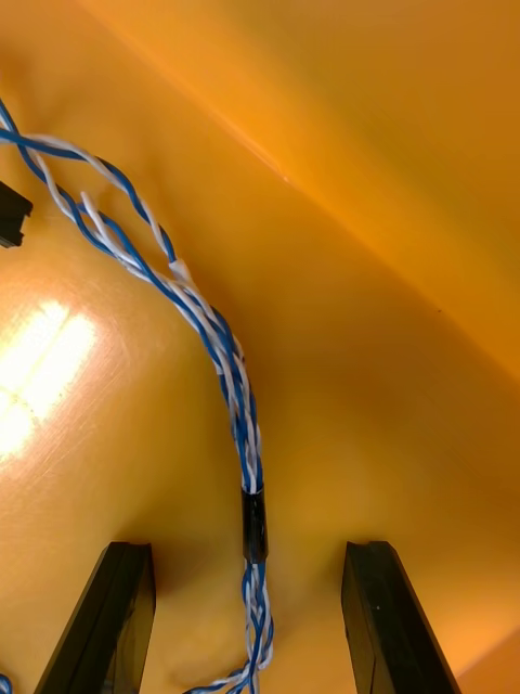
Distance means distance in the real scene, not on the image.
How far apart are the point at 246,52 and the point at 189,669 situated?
5.56 inches

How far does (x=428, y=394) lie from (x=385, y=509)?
29 mm

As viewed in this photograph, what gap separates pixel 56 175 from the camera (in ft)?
0.248

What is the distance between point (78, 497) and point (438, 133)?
10.3 centimetres

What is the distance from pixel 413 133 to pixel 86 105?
5.7 centimetres

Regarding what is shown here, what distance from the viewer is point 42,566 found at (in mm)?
101

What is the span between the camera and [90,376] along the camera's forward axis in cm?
8.7

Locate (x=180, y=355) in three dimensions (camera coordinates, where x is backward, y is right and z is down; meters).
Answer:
(-0.086, -0.014, 0.002)

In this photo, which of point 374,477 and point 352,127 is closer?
point 352,127

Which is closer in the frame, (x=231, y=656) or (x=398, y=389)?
(x=398, y=389)

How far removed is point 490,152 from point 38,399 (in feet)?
0.325

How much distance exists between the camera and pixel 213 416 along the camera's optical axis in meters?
0.090

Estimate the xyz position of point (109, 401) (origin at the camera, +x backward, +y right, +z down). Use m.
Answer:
(-0.089, -0.029, 0.011)

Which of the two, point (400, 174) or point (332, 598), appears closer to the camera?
point (400, 174)

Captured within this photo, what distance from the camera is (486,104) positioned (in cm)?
7.3

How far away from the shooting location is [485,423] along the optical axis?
0.300 feet

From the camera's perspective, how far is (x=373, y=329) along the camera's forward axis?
0.278ft

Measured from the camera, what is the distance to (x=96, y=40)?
70mm

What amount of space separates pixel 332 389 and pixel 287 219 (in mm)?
35

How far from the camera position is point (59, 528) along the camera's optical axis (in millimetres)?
98

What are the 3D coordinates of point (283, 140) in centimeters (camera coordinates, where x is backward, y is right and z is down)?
(-7.5, 0.6, -3.6)
